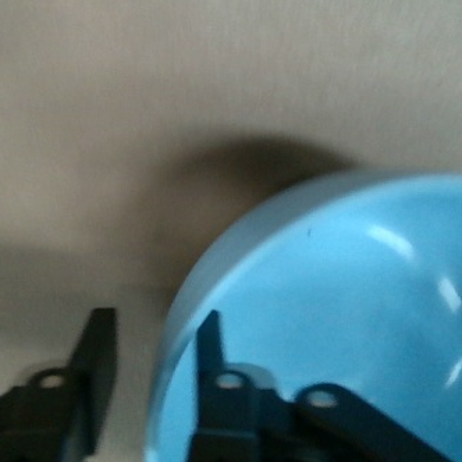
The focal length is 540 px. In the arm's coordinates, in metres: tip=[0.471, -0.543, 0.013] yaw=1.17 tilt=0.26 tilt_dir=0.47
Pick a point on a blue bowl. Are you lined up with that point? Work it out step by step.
Blue bowl: pixel (441, 295)
Going straight down, the gripper lands at: (147, 333)
Error right in the image ≈ 0.100 m
Error up in the image ≈ 0.009 m
Image right, in the arm's axes = (cos(yaw), sin(yaw)) = (cos(1.17), sin(1.17)) = (0.390, 0.921)
Image up, in the arm's axes = (-sin(yaw), cos(yaw)) = (-0.921, 0.390)
Move = error right × image right + error up × image up = 0.100 × (0.390, 0.921) + 0.009 × (-0.921, 0.390) = (0.031, 0.096) m
Goal = tip + move = (0.471, -0.543) + (0.031, 0.096) = (0.502, -0.447) m
Distance to move = √(0.031² + 0.096²) = 0.101 m
Lined up (within 0.02 m)? 0.101 ≥ 0.02, so no
